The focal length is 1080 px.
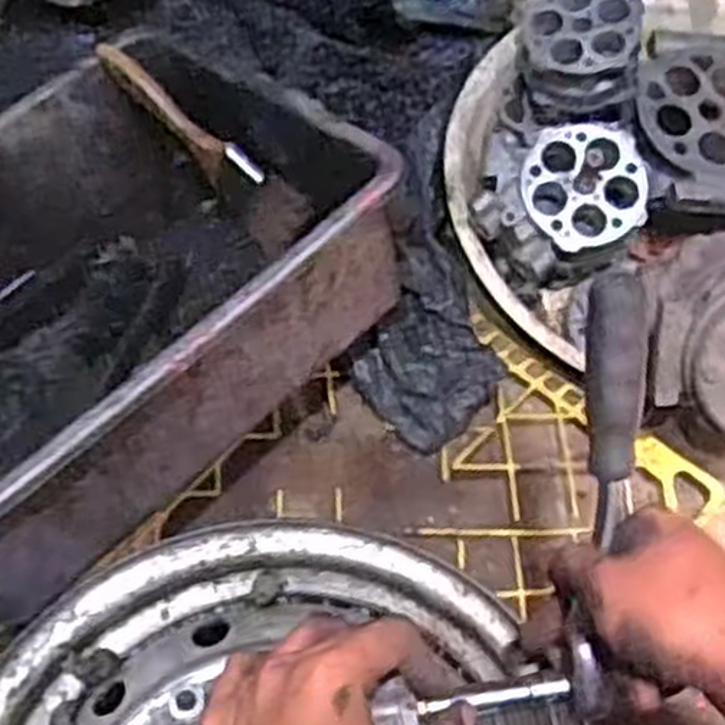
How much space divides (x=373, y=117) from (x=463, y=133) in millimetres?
96

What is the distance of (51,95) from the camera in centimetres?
81.9

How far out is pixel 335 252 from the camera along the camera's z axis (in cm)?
69.3

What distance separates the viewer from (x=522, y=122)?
86.6 centimetres

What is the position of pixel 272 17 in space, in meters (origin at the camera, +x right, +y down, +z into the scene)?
(-0.072, -0.284, 0.923)

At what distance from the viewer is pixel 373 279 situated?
72.9cm

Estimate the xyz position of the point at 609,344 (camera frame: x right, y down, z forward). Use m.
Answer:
(0.105, -0.008, 0.451)

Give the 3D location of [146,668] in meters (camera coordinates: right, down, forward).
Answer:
(-0.123, 0.175, 0.619)

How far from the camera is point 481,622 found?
1.991ft

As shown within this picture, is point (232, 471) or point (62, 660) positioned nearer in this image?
point (62, 660)

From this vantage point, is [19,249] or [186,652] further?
[19,249]

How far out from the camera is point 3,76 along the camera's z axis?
0.97 meters

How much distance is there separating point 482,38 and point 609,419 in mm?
556

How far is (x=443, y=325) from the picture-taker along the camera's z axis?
784 millimetres

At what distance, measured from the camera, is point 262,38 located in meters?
0.93

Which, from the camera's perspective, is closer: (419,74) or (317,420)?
(317,420)

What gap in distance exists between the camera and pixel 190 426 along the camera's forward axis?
0.68 metres

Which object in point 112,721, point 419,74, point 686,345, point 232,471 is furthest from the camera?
point 419,74

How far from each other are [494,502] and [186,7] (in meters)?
0.48

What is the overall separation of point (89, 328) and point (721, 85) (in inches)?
19.51

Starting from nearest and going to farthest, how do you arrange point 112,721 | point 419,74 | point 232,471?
point 112,721 < point 232,471 < point 419,74

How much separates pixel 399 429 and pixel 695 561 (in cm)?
39.6

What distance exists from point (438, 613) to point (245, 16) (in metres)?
0.55
